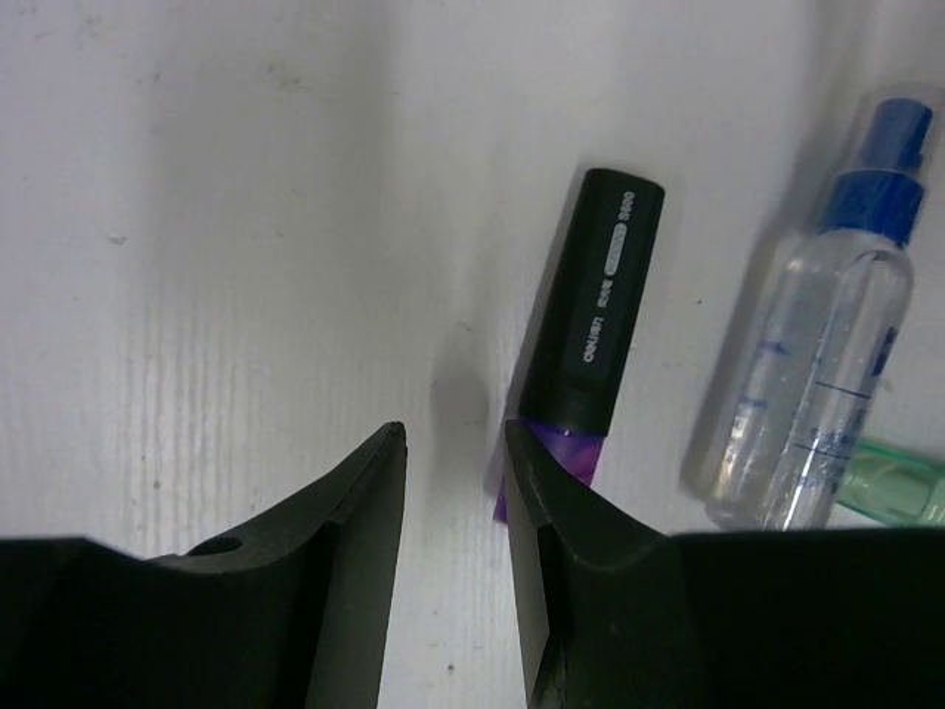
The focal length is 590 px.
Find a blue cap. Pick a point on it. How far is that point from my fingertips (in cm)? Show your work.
Where the fingertips would meet: pixel (454, 434), depth ≈ 14.9 cm
Blue cap: pixel (874, 198), depth ≈ 15.4 cm
Ahead = object depth - fingertip depth = 15.4 - 14.9 = 0.5 cm
Right of the fingertips ≈ 11.2 cm
Down from the fingertips ≈ -6.2 cm
Straight-line distance = √(ahead² + right² + down²) = √(0.5² + 11.2² + (-6.2)²) = 12.8 cm
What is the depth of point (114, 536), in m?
0.172
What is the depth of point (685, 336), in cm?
17.8
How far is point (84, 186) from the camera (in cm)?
15.8
